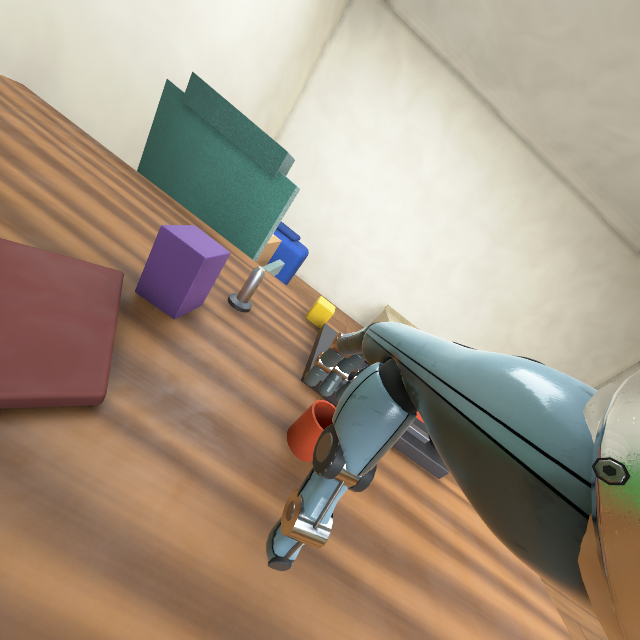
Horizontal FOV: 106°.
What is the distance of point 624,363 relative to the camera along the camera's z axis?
305.2 centimetres

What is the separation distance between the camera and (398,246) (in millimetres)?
2930

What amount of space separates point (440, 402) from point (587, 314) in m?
4.310

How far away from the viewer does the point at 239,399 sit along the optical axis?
28.0cm

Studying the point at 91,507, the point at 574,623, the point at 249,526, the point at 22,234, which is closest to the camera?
the point at 91,507

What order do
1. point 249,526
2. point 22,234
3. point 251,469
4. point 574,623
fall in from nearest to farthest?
point 249,526
point 251,469
point 22,234
point 574,623

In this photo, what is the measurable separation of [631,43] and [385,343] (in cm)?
259.2

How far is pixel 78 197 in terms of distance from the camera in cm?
37.3

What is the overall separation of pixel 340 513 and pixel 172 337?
0.900 feet

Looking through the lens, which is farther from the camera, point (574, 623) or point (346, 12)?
point (346, 12)

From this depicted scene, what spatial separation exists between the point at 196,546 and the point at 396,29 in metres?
3.664

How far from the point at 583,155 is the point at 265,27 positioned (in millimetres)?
2794

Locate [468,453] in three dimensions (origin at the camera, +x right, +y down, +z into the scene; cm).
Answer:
(3.5, 3.2, 5.7)

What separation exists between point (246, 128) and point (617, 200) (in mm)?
3460

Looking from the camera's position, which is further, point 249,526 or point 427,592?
point 427,592

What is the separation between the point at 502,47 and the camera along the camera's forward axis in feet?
5.924

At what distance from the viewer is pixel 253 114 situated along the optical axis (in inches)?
82.93

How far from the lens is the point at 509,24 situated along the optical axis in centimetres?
164.8

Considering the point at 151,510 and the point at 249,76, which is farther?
the point at 249,76

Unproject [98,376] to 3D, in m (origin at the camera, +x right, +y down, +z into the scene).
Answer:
(-0.180, 0.046, 0.193)

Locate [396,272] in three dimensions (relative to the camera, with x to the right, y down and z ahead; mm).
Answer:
(983, -611, 3045)

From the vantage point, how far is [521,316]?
9.917 ft

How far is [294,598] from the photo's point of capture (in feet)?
0.586
